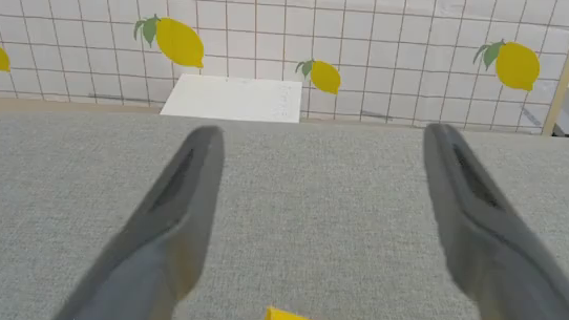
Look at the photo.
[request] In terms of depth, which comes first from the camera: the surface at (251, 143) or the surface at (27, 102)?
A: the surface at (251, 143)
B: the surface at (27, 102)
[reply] A
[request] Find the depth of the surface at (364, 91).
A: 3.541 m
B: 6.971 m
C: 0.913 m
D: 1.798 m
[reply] C
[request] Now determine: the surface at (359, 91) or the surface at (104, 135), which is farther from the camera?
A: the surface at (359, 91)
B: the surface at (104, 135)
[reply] A
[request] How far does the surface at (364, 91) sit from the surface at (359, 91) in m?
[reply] 0.009 m
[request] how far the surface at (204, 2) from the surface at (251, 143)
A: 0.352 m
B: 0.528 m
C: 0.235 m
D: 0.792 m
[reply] B
